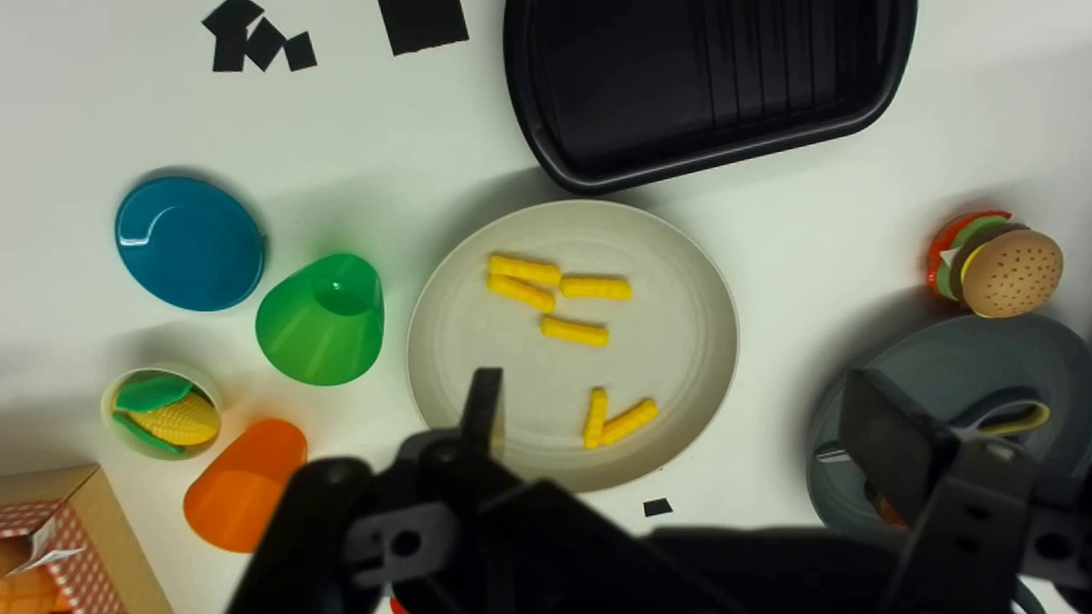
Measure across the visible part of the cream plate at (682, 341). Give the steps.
Real size ≈ 24.5 cm
Opposite edges: (438, 265), (716, 413)
Size in pixels = √((716 - 438)² + (413 - 265)²) = 315 px
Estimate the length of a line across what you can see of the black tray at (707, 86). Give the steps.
Real size ≈ 24.7 cm
Opposite edges: (511, 98), (893, 98)
Size in pixels = 893 - 511 = 382 px
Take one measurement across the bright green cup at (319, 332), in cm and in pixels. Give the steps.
Real size ≈ 8.5 cm
Opposite edges: (319, 259), (319, 385)
Size in pixels = 385 - 259 = 126 px
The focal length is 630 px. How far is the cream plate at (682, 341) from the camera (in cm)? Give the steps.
Distance = focal length × real size / size in pixels = 630 × 24.5 / 315 = 49.0 cm
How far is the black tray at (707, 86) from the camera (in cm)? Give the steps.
Distance = focal length × real size / size in pixels = 630 × 24.7 / 382 = 40.7 cm
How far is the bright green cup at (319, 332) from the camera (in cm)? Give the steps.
Distance = focal length × real size / size in pixels = 630 × 8.5 / 126 = 42.5 cm
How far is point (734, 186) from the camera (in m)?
0.447
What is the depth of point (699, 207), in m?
0.452
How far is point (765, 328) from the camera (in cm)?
50.0
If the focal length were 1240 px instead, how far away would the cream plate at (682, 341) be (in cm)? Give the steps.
Distance = focal length × real size / size in pixels = 1240 × 24.5 / 315 = 96.4 cm
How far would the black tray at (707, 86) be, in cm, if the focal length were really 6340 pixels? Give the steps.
Distance = focal length × real size / size in pixels = 6340 × 24.7 / 382 = 409.9 cm
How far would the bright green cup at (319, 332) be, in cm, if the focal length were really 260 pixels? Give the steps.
Distance = focal length × real size / size in pixels = 260 × 8.5 / 126 = 17.5 cm
